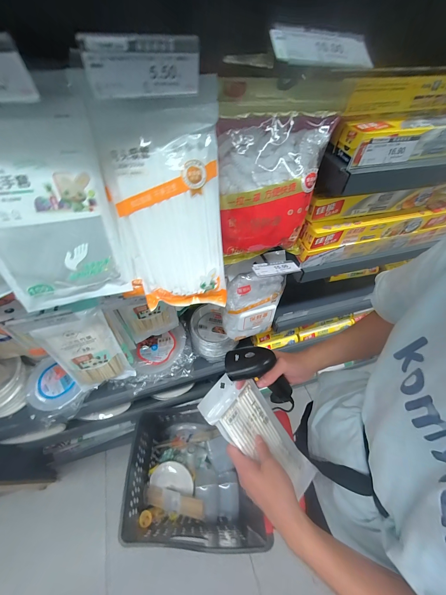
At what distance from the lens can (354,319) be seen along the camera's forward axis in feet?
3.333

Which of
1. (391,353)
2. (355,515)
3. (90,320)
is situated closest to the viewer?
(391,353)

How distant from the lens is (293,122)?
33.8 centimetres

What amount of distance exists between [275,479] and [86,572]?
4.620ft

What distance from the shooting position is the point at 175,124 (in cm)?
29.1

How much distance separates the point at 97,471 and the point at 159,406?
0.627 meters

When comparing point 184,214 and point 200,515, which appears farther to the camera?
point 200,515

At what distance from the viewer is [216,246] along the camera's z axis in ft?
1.265

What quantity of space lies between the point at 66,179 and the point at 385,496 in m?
0.590

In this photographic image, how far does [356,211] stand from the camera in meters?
0.498

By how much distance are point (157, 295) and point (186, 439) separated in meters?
0.920

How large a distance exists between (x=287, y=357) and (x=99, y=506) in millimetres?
1456

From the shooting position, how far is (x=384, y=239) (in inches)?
21.81

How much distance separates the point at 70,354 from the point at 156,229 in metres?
0.406

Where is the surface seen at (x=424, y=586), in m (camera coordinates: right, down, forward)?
(0.212, 0.304, 0.249)

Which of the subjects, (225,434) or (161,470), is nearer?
(225,434)

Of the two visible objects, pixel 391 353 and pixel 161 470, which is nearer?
pixel 391 353

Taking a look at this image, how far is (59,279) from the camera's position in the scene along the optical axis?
1.166 ft

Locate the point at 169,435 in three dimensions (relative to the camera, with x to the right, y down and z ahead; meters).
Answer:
(-0.258, 0.668, 1.139)

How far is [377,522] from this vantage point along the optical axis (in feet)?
1.169

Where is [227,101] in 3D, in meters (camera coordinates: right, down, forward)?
(0.006, -0.251, 0.302)

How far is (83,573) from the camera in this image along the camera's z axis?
3.560ft

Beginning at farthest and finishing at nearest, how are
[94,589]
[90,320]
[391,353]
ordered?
1. [94,589]
2. [90,320]
3. [391,353]
